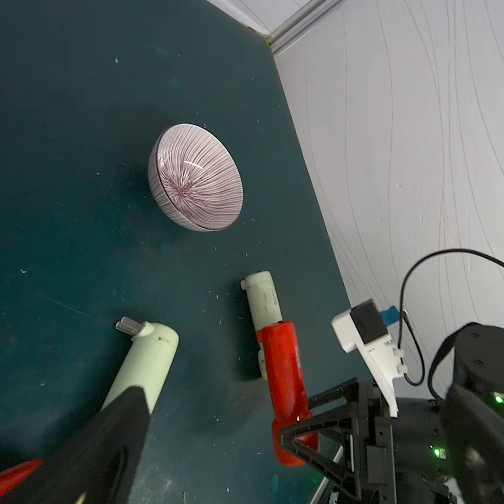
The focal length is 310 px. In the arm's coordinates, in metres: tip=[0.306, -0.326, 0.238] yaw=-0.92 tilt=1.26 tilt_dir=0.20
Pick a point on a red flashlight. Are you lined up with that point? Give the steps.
Red flashlight: at (284, 384)
Spot straight below the gripper: (25, 422)
Error right in the image ≈ 0.183 m
Error up in the image ≈ 0.034 m
Image right, in the arm's axes = (cos(yaw), sin(yaw)) = (cos(-0.92), sin(-0.92)) = (0.606, -0.796)
Image up, in the arm's axes = (-sin(yaw), cos(yaw)) = (0.796, 0.606)
Move = error right × image right + error up × image up = 0.183 × (0.606, -0.796) + 0.034 × (0.796, 0.606) = (0.138, -0.125) m
Target = tip + move = (0.306, -0.326) + (0.138, -0.125) = (0.444, -0.451) m
Length of the move = √(0.138² + (-0.125)²) = 0.186 m
Lined up (within 0.02 m)? 0.186 ≥ 0.02, so no
